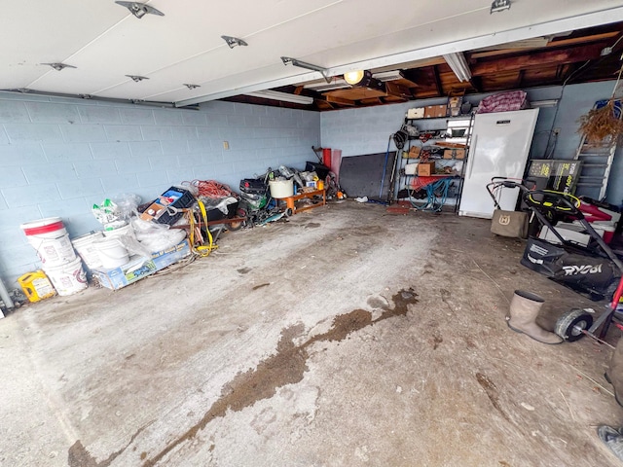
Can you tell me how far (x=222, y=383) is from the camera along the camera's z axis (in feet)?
5.14

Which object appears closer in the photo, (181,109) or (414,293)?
(414,293)

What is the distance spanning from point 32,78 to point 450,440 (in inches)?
147

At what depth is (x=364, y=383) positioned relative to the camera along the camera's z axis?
4.95 feet

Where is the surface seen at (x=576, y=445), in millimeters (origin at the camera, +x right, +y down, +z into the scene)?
(1262, 1008, 1176)

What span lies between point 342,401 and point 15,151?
3816mm

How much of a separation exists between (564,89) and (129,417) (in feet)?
21.4

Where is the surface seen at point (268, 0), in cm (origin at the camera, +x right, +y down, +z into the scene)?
(-19, -104, 110)

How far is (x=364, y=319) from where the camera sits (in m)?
2.05

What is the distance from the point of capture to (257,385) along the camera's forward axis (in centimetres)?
154

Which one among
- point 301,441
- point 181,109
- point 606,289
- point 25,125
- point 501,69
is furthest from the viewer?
point 181,109

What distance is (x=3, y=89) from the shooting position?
2320 mm

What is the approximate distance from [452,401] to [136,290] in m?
3.01

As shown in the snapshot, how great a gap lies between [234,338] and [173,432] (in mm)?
677

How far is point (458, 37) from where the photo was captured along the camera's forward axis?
169 cm

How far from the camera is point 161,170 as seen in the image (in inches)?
146

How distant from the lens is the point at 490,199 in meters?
4.20

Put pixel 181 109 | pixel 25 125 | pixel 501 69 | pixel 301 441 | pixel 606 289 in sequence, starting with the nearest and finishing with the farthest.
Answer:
pixel 301 441 < pixel 606 289 < pixel 25 125 < pixel 501 69 < pixel 181 109

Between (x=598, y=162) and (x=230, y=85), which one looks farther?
(x=598, y=162)

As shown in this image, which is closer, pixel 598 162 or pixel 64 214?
pixel 64 214

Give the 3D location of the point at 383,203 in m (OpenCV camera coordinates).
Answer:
(1.62, -0.67, 5.61)

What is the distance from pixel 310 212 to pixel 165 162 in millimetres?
2722

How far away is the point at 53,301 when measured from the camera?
8.54 ft
